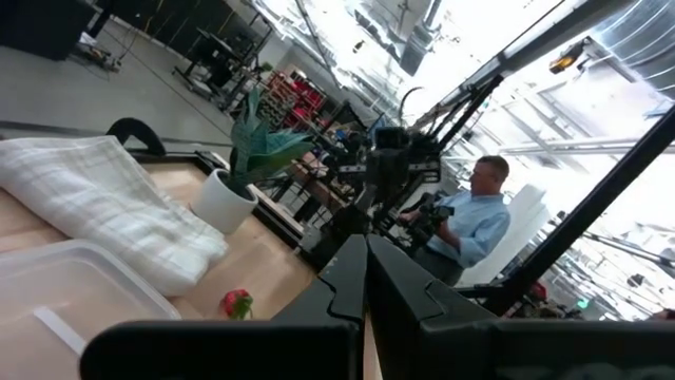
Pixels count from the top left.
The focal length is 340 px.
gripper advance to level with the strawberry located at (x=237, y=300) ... 27 cm
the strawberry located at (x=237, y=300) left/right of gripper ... left
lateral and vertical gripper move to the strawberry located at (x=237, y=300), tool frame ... left by 14 cm and down by 22 cm
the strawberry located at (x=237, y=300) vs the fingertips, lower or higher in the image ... lower
